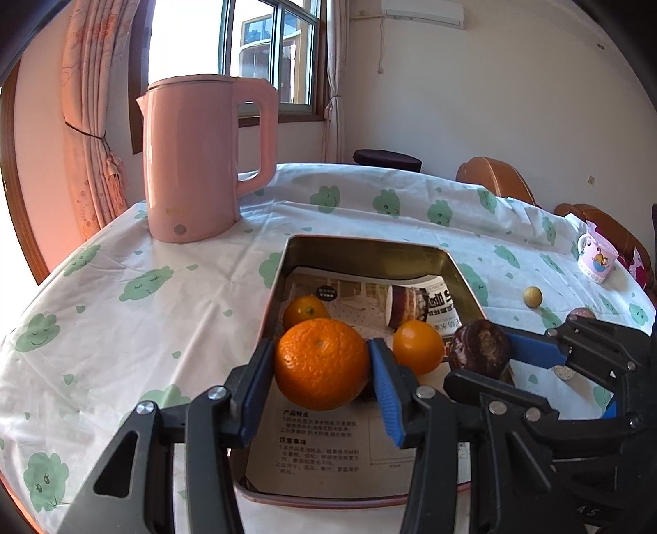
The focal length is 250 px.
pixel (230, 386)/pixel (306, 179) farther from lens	pixel (306, 179)
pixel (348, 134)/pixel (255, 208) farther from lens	pixel (348, 134)
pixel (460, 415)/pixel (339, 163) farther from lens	pixel (339, 163)
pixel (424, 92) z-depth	1722 millimetres
